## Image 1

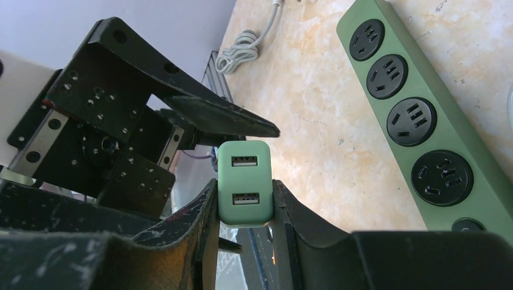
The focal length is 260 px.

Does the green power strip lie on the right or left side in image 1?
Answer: right
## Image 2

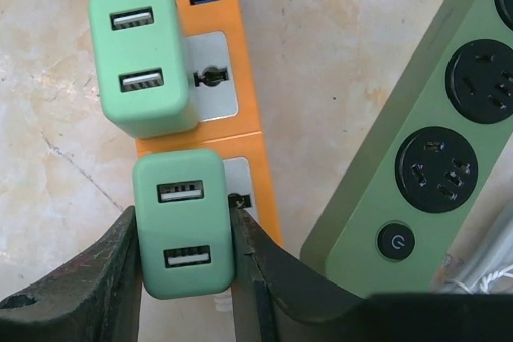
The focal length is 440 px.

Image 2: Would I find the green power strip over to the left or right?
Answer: right
